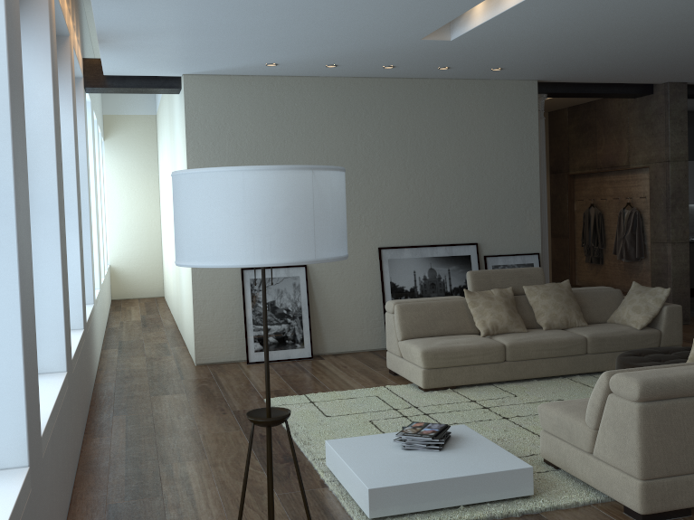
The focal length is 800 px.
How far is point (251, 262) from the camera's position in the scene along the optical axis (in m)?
2.93

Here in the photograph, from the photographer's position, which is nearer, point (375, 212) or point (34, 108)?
point (34, 108)

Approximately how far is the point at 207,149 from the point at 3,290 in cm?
558

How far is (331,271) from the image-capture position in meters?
8.70

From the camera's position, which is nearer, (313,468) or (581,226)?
(313,468)

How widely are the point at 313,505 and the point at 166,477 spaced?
1.05 meters

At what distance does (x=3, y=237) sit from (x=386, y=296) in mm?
6159

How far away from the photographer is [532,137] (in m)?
9.25

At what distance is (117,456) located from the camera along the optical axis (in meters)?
5.29

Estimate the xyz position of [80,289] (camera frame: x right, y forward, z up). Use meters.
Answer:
(-2.11, 6.43, -0.24)

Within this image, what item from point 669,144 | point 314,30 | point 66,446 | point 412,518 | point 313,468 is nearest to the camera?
point 412,518

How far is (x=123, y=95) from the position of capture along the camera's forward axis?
15.2 m

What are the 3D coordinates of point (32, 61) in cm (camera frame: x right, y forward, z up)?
(-177, 455, 112)

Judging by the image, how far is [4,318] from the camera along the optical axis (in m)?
2.86

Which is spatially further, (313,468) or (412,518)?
(313,468)

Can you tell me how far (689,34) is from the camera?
6.94 metres

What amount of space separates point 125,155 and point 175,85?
7.20 meters

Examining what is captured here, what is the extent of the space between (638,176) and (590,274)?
1.83 meters

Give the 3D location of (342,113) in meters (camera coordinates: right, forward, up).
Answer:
(-0.05, 8.64, 1.58)

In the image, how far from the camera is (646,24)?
6498 millimetres

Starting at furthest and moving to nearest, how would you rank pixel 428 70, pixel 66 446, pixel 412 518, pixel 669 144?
1. pixel 669 144
2. pixel 428 70
3. pixel 66 446
4. pixel 412 518

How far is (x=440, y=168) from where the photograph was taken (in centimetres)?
897

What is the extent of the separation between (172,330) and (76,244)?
4.72 metres
